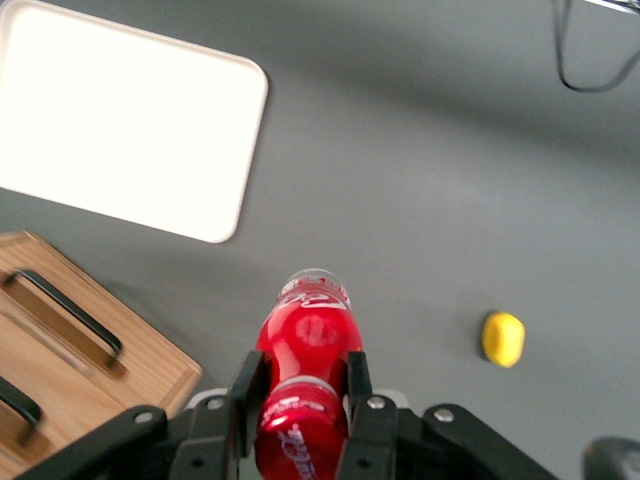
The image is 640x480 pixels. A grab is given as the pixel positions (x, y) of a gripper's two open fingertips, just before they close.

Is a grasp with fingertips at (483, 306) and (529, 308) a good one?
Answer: No

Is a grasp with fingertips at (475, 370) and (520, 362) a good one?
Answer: No

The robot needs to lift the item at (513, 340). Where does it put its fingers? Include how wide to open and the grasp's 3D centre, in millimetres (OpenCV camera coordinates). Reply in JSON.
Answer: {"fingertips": [[488, 361], [508, 309]], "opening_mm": 89, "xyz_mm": [271, 148, 598]}

